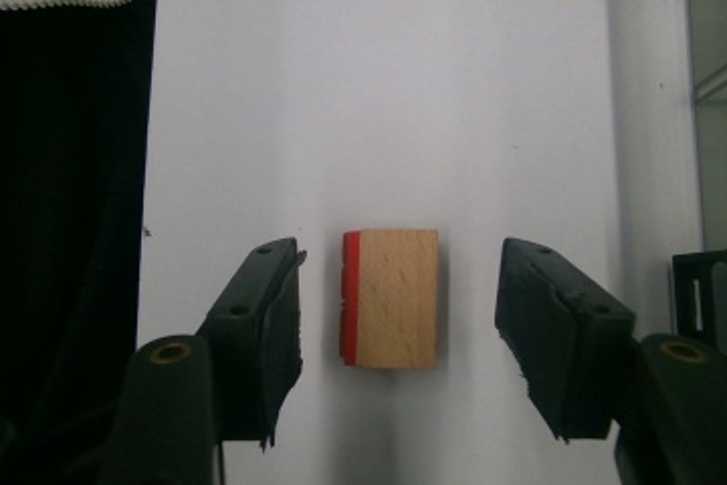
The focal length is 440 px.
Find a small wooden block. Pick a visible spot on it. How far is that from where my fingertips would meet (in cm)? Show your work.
Where the fingertips would meet: pixel (397, 268), depth: about 11.2 cm
Small wooden block: pixel (394, 298), depth: about 11.3 cm
Ahead = object depth - fingertip depth = 11.3 - 11.2 = 0.1 cm
Right of the fingertips: about -0.1 cm
Down from the fingertips: about 0.8 cm
Total distance = sqrt(ahead^2 + right^2 + down^2) = sqrt(0.1^2 + (-0.1)^2 + 0.8^2) = 0.8 cm
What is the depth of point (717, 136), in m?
0.119
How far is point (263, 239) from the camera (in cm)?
13.4
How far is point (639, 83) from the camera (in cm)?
12.8
